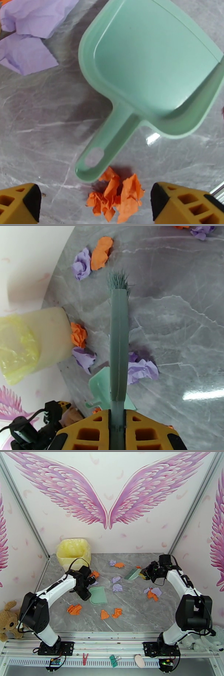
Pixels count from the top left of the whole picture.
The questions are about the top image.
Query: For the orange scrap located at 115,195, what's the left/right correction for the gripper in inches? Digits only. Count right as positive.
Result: 1
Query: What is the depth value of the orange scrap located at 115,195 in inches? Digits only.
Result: 7
